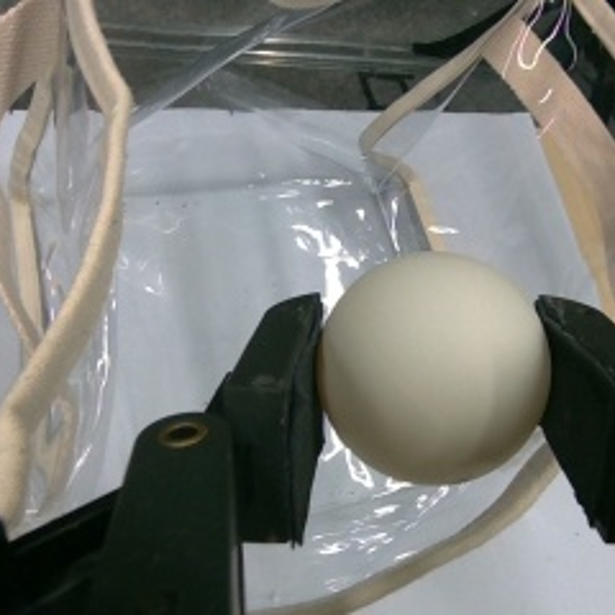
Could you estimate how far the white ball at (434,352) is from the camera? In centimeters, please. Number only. 8.2
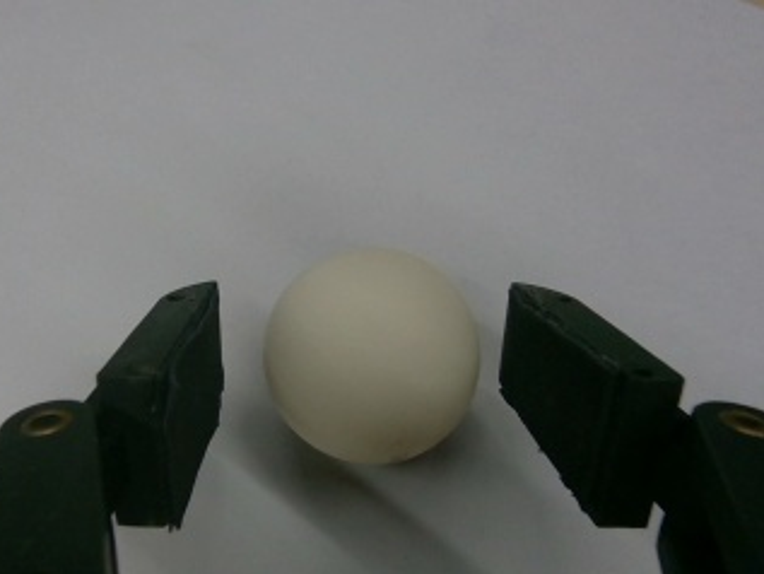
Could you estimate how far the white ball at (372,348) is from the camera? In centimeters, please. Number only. 8.4
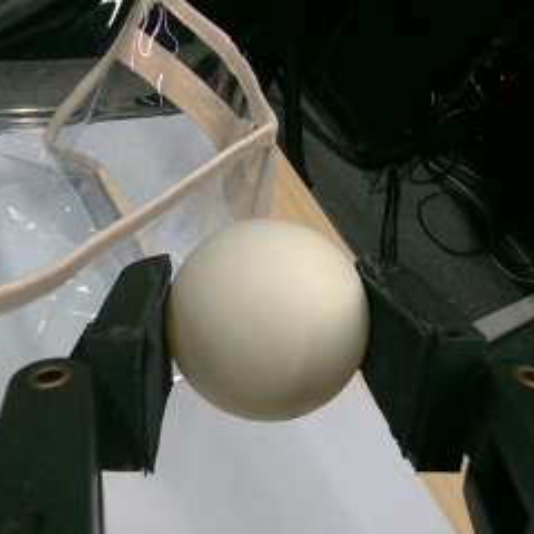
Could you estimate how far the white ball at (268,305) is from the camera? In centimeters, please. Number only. 8.2
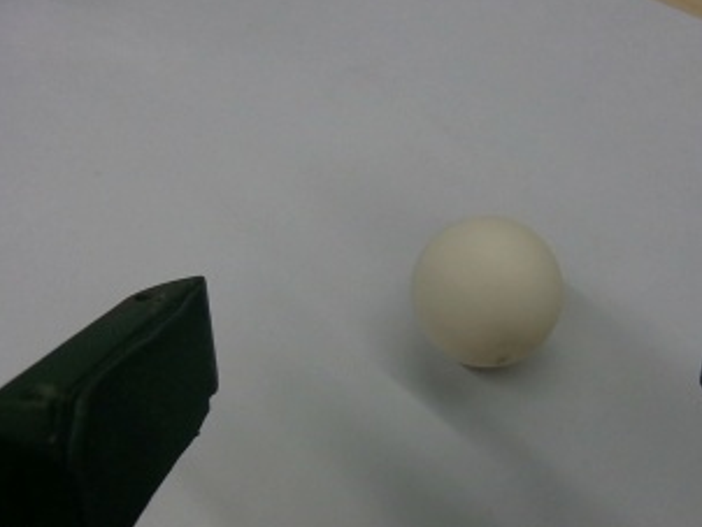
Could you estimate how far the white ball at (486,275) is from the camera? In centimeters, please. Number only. 12.0
